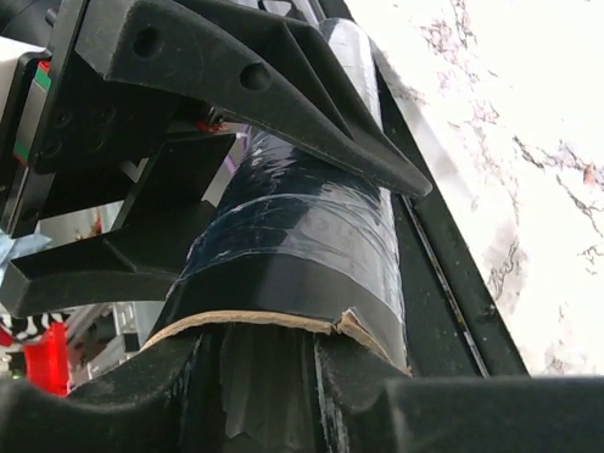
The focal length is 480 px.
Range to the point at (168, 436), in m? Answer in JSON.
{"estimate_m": 0.074}
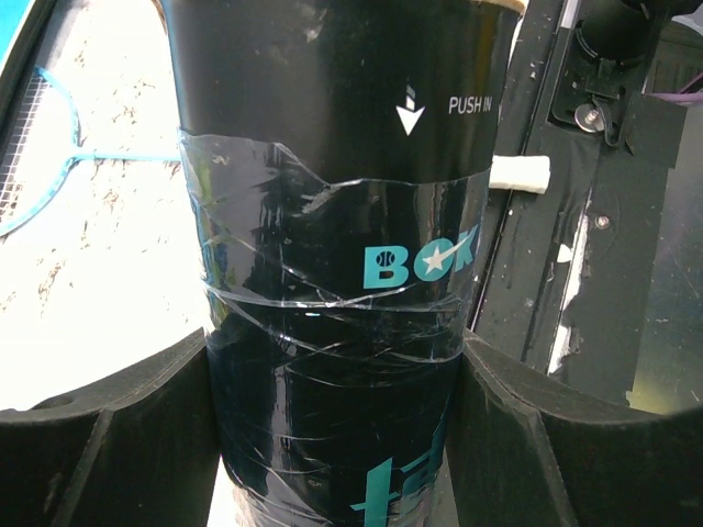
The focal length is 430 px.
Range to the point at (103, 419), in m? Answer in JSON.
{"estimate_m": 0.065}
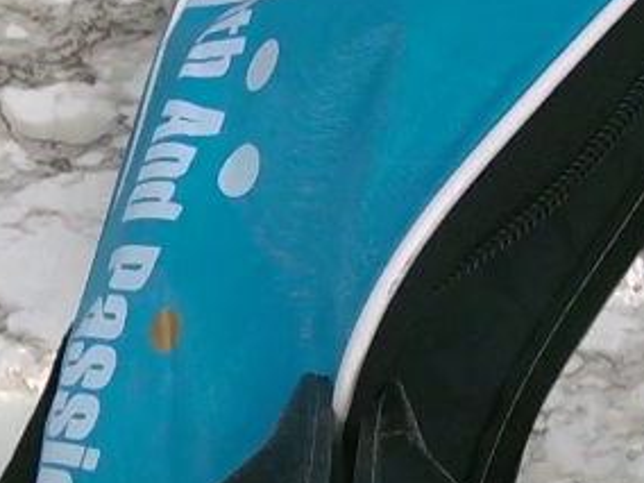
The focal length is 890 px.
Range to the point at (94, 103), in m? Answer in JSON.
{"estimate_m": 0.330}
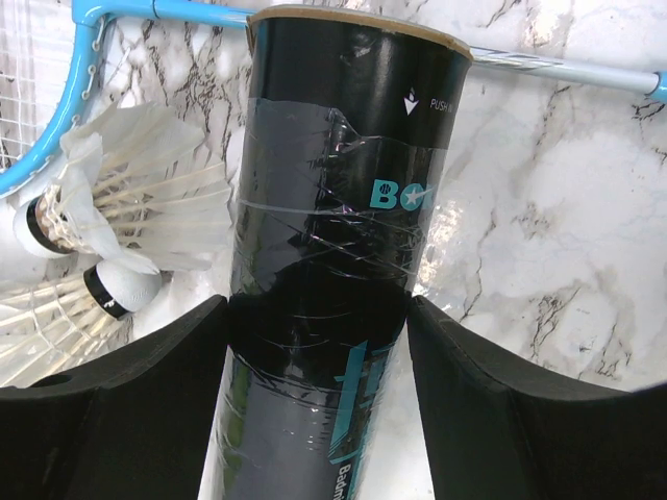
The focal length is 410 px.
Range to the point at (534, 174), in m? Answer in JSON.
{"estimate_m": 0.171}
